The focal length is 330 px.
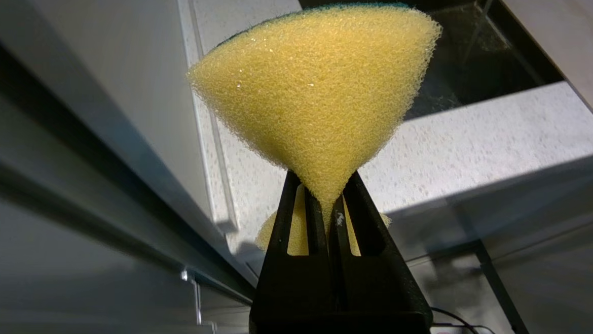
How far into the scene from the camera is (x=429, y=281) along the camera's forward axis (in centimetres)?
112.2

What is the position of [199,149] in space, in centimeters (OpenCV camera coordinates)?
(-9.7, -1.7, 32.9)

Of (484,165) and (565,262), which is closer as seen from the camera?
(484,165)

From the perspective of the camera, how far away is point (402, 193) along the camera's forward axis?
36.0 cm

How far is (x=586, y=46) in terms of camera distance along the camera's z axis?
44.7cm

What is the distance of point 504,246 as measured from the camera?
0.962 metres

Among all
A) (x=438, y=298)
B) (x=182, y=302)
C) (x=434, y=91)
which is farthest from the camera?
(x=438, y=298)

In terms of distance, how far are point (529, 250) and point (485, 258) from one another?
0.234 metres

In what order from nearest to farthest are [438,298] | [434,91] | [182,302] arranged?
[182,302], [434,91], [438,298]

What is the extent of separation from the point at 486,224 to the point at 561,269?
23.8 centimetres

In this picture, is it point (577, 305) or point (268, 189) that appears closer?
point (268, 189)

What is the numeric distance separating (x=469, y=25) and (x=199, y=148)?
707mm

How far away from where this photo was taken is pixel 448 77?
711mm

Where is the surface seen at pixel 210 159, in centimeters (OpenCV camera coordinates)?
(-8.8, -0.7, 33.6)

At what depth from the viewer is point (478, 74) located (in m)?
0.706

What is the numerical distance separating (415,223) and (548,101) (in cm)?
22.3

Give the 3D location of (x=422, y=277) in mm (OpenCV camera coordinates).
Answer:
(434, 382, 1129)

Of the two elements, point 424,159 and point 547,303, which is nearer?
point 424,159

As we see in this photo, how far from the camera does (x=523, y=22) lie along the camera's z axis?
468 millimetres

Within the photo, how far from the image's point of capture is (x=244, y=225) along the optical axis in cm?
34.9

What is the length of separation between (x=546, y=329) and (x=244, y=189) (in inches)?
39.30

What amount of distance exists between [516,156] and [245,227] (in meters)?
0.316

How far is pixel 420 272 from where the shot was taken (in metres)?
1.137
